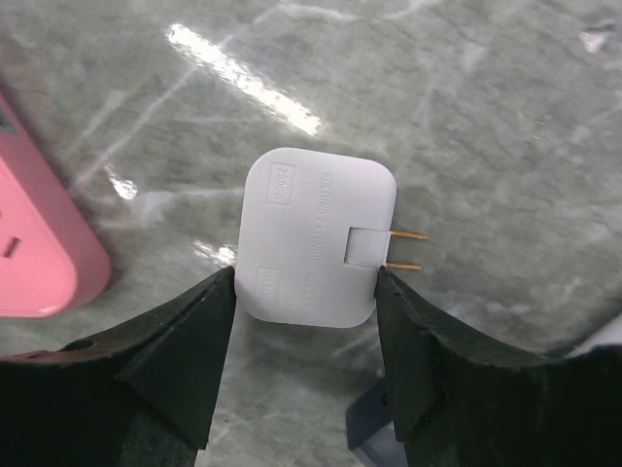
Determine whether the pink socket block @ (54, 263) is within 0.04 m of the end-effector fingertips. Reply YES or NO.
NO.
